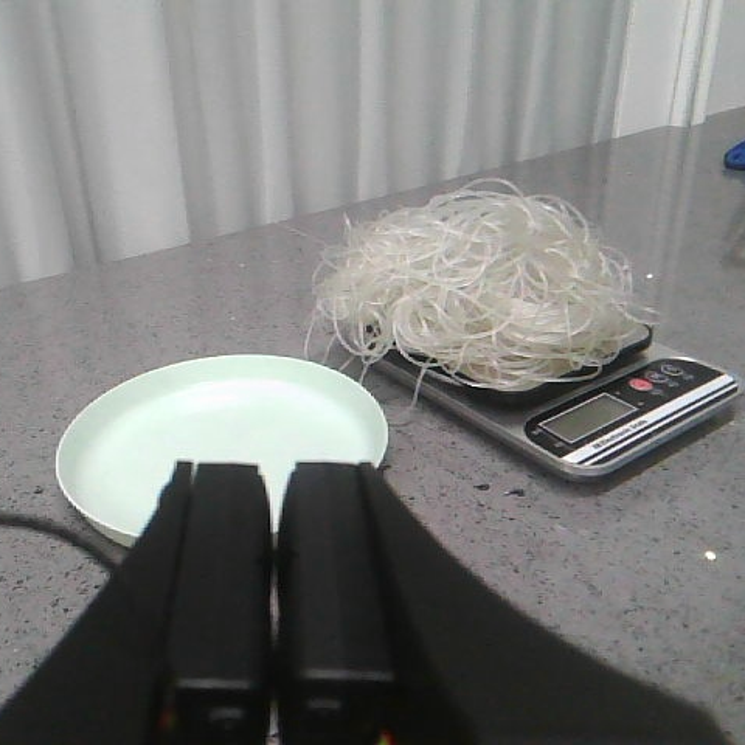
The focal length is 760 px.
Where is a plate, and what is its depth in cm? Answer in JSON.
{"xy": [272, 412], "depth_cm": 48.0}
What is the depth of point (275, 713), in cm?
8.0
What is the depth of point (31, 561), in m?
0.381
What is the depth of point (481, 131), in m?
0.986
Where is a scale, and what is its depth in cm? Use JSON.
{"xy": [587, 427], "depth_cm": 40.9}
